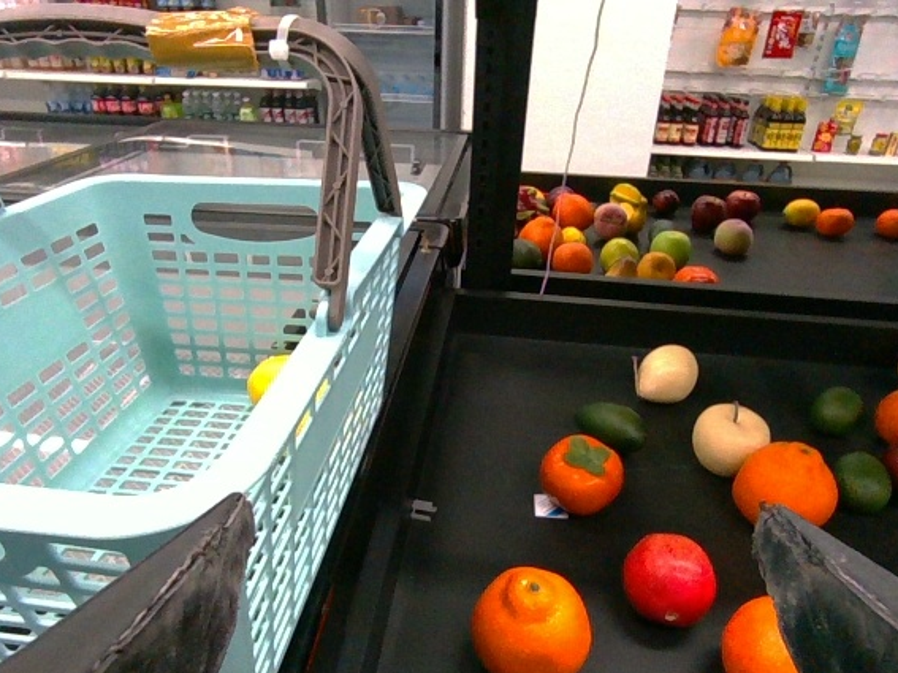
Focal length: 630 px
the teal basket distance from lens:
47.1 centimeters
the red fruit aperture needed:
7.7 centimeters
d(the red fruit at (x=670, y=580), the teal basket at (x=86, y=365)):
49.5 centimeters
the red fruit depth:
52.7 centimeters
